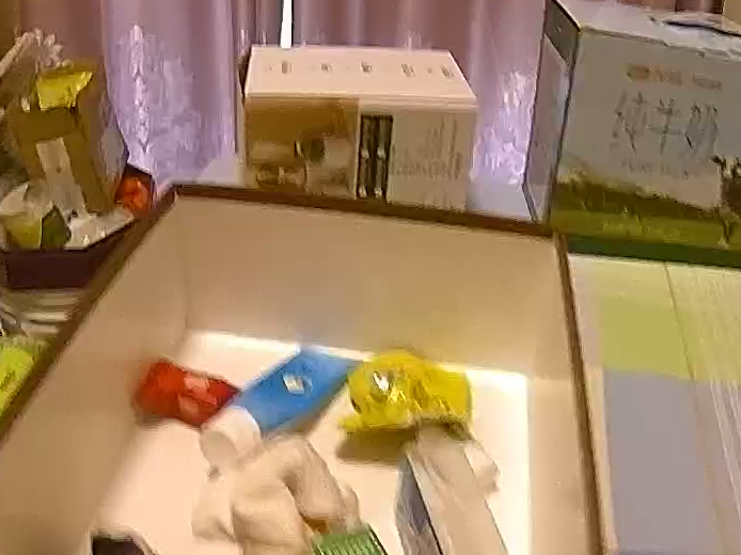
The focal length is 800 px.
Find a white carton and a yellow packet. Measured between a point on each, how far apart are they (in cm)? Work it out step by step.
White carton: at (358, 131), depth ~ 58.7 cm
Yellow packet: at (406, 390), depth ~ 48.3 cm
Difference in the image plane ~ 19.9 cm
Depth difference = 58.7 - 48.3 = 10.4 cm
Distance = sqrt(difference in the image plane**2 + depth difference**2) = sqrt(19.9**2 + 10.4**2) = 22.5 cm
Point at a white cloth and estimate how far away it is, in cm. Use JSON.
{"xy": [278, 500], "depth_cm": 37.4}
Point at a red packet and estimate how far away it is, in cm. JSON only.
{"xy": [184, 390], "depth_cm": 47.0}
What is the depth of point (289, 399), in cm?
47.8
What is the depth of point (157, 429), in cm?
47.9
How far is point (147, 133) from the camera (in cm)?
165.8
